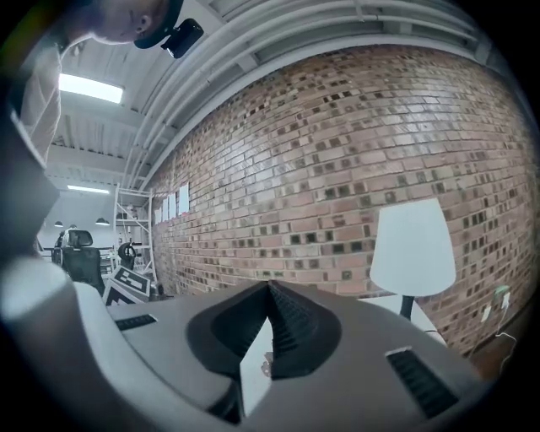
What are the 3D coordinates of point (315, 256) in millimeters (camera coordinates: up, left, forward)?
(-180, -204, 523)

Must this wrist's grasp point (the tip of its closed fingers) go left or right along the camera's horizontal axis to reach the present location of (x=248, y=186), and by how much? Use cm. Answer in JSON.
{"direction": "left", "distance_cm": 11.1}

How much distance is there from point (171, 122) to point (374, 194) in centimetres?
237.9

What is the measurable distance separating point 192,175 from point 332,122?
1128 millimetres

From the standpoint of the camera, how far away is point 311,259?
0.53 metres

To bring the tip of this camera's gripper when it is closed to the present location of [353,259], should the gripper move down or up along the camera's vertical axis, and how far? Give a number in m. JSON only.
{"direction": "down", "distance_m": 0.125}

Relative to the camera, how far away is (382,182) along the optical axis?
1.323 feet

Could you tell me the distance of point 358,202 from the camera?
45.2cm

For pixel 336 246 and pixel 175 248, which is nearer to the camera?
pixel 336 246

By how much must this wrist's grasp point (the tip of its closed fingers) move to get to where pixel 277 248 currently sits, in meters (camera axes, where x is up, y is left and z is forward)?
(-0.108, -0.046, 0.506)

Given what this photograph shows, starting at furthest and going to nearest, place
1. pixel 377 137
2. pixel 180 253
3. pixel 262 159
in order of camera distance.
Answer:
pixel 180 253 > pixel 262 159 > pixel 377 137

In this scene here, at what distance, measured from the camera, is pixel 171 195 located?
1.24 metres

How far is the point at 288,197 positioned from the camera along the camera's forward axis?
59.8cm

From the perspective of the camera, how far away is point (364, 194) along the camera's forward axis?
440mm

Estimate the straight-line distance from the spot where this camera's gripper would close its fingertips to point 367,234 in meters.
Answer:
0.51

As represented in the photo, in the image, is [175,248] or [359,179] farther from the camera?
[175,248]

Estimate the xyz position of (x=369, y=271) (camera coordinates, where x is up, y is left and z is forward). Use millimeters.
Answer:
(-223, -401, 411)

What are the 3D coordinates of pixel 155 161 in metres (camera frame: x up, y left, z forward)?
(1.040, 2.175, 1.853)

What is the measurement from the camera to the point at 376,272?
216 millimetres

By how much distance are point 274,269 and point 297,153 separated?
0.59 meters

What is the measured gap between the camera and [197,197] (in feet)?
3.13

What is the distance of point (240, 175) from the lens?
2.441ft

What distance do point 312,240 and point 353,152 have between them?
0.43m

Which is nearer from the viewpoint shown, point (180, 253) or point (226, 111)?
point (226, 111)

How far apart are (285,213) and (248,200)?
0.23 metres

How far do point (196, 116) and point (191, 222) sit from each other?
1.25 m

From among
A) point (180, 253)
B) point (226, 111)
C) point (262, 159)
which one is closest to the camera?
point (262, 159)
